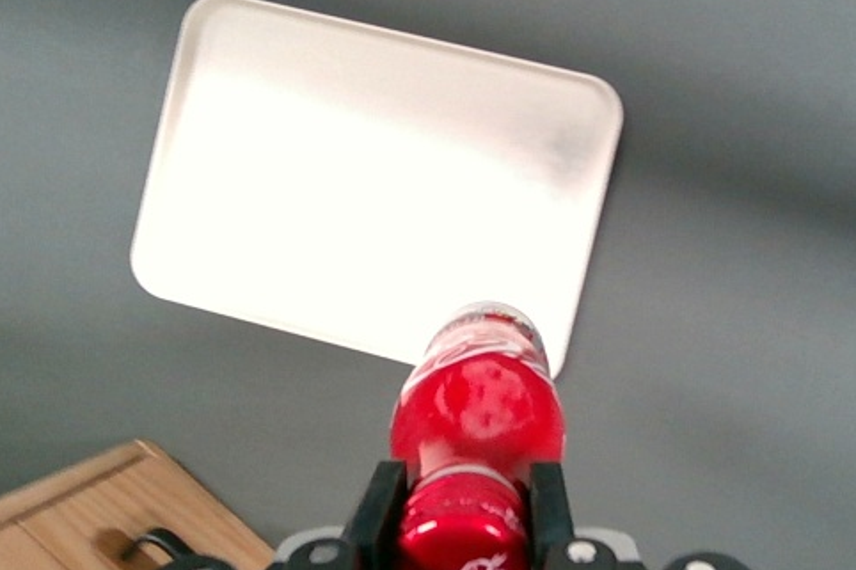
Tell me the actual length of the tray.
[a] 38.6cm
[b] 69.9cm
a
Give your best guess for how wide the tray is.
[a] 57.1cm
[b] 26.9cm
[c] 121.4cm
[d] 12.6cm
b
Estimate the camera's range to the bottle.
[a] 3.5cm
[b] 5.8cm
[c] 16.0cm
[d] 9.7cm
c
